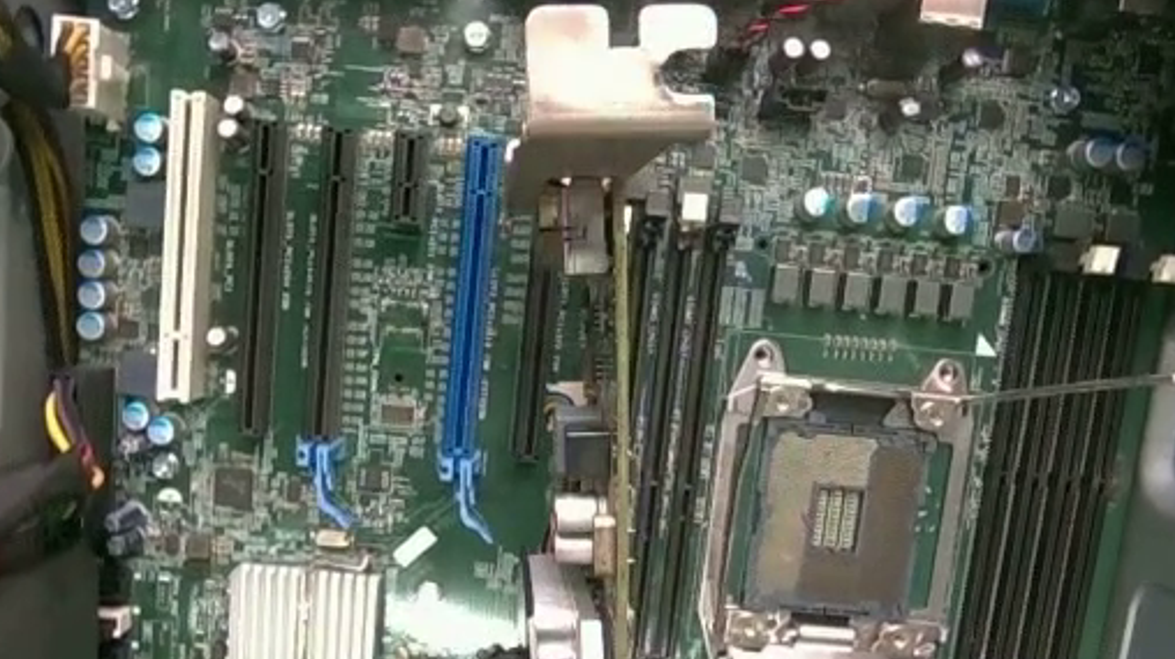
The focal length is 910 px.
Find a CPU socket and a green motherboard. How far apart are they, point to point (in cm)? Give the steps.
CPU socket: pixel (840, 477), depth: about 27.4 cm
Green motherboard: pixel (373, 63), depth: about 25.9 cm
Gap in the image plane: about 18.3 cm
Depth gap = 27.4 - 25.9 = 1.5 cm
Total distance = sqrt(gap in the image plane^2 + depth gap^2) = sqrt(18.3^2 + 1.5^2) = 18.4 cm
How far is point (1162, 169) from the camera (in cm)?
26.5
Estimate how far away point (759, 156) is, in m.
0.26
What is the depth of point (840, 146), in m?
0.26
